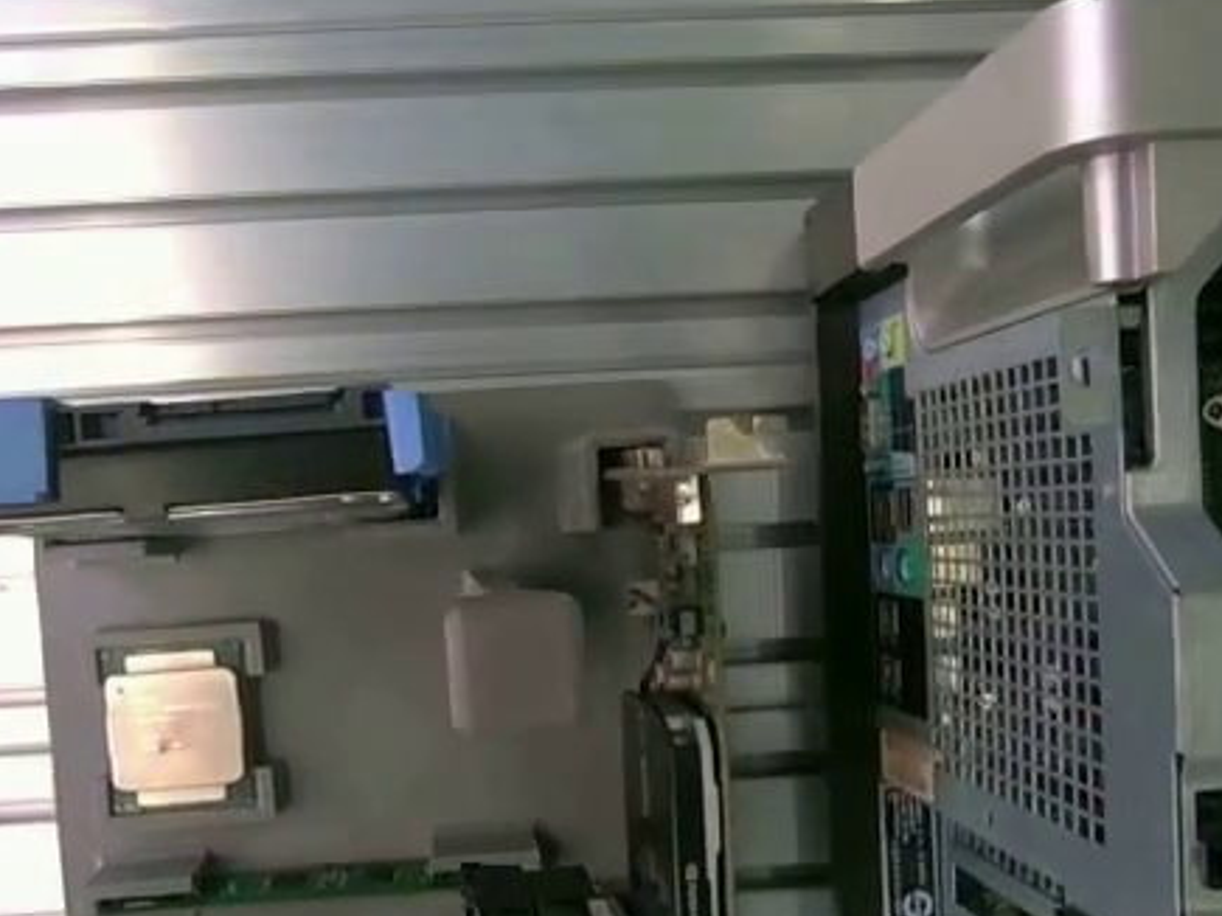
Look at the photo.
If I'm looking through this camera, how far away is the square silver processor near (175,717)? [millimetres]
about 356 millimetres
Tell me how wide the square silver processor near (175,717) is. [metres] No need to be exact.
about 0.04 metres
